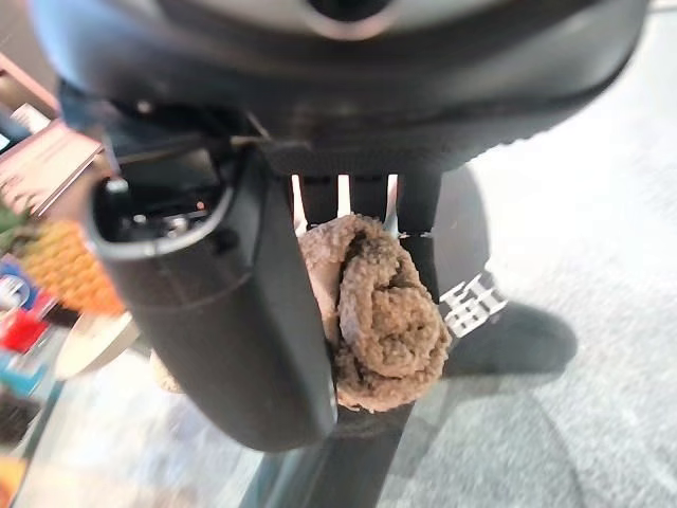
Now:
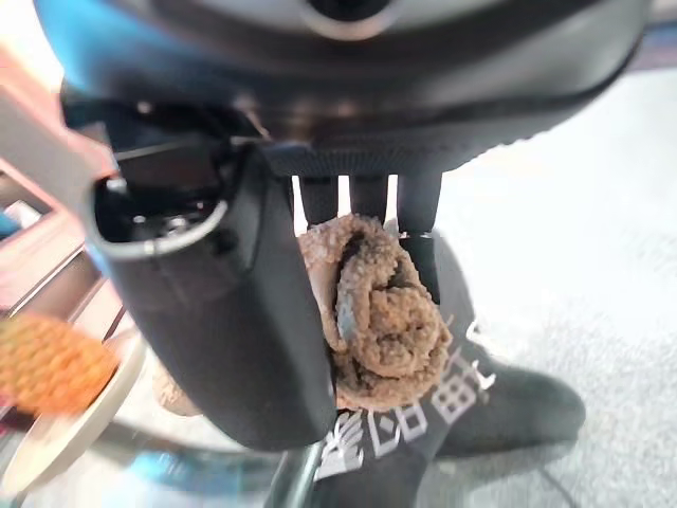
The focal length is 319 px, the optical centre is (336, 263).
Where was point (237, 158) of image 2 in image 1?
on the gripper
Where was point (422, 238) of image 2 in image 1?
on the gripper
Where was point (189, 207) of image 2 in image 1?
on the gripper
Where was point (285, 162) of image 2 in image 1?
on the gripper
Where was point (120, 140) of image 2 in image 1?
on the gripper
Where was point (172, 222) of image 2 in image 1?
on the gripper
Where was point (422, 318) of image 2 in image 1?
moved
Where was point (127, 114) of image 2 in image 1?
on the gripper
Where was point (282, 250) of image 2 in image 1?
on the gripper
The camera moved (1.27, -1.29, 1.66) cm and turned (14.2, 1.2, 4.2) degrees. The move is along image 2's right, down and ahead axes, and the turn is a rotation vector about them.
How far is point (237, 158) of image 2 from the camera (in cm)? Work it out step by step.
Same point in image 1: it moves with the camera, so can't triangulate
Depth by eye ≈ 6.0 cm
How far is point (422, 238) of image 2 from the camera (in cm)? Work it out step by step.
Same point in image 1: it moves with the camera, so can't triangulate
Depth by eye ≈ 12.3 cm
